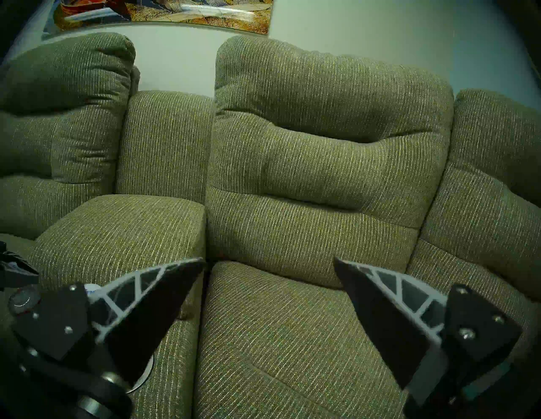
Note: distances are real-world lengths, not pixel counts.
Straight-line distance, the spot at column 399, row 221 to the spot at column 246, row 281: 16 inches.
The distance from the camera to the spot at column 321, row 164 is 21 inches.
The camera is separated from the spot at column 376, row 245 by 19 inches.
From where the picture was taken, the spot at column 396, row 196 is about 19 inches away.
The spot at column 426, row 304 and the spot at column 357, row 143 sit about 22 inches from each other.
As far as I can tell, the spot at column 357, row 143 is 22 inches from the camera.
The distance from the camera to the spot at column 246, row 281 is 20 inches.
